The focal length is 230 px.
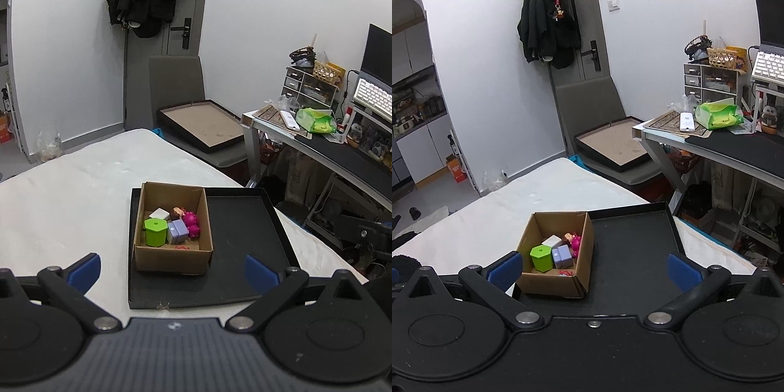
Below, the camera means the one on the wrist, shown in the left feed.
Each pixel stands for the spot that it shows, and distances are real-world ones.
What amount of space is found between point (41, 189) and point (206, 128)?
775 mm

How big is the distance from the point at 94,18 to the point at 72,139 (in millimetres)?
974

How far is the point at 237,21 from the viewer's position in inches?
36.38

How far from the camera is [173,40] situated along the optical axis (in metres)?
1.23

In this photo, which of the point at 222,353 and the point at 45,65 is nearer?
the point at 222,353

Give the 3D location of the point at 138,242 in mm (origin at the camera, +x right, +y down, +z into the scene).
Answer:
(-116, 94, 451)

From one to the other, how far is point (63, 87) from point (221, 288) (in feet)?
5.41

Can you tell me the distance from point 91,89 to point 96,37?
16.86 inches

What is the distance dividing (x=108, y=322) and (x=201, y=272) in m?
0.43

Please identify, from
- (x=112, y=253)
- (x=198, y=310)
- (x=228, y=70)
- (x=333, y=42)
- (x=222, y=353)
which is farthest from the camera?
(x=228, y=70)

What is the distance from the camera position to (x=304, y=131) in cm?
66.8

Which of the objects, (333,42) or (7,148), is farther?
(7,148)

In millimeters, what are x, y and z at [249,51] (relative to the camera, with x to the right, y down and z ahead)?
(283, -725, 978)

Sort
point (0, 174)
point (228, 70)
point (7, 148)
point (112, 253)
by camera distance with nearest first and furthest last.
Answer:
point (112, 253)
point (228, 70)
point (0, 174)
point (7, 148)

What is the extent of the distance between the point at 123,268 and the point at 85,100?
155.7 centimetres

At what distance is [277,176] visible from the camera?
1198 mm

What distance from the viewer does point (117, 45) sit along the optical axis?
145.0 centimetres

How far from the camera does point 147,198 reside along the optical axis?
57.9 centimetres

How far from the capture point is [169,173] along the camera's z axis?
772mm

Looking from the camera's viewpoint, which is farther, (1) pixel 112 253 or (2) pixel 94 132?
(2) pixel 94 132

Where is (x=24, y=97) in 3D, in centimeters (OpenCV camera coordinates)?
(-114.7, -68.9, 114.2)

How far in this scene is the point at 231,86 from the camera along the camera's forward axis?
3.771 ft

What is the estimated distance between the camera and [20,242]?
46.0 centimetres
